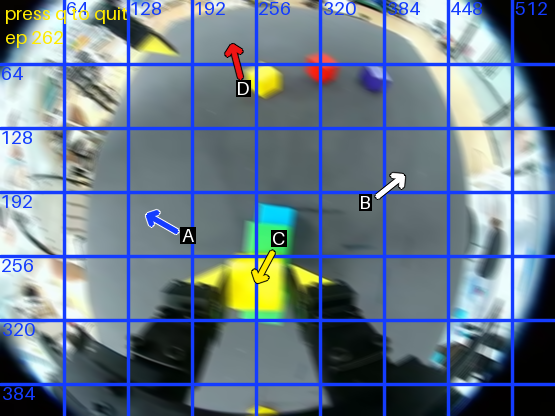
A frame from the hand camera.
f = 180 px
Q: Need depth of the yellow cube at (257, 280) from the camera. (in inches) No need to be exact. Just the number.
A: 4
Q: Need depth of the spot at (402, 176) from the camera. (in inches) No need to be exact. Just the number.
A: 7
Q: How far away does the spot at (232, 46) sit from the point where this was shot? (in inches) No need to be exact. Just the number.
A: 9
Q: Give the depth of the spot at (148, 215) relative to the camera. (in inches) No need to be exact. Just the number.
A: 8
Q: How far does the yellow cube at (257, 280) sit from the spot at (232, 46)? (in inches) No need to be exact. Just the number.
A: 14
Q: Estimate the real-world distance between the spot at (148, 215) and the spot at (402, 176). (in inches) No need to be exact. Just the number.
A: 13
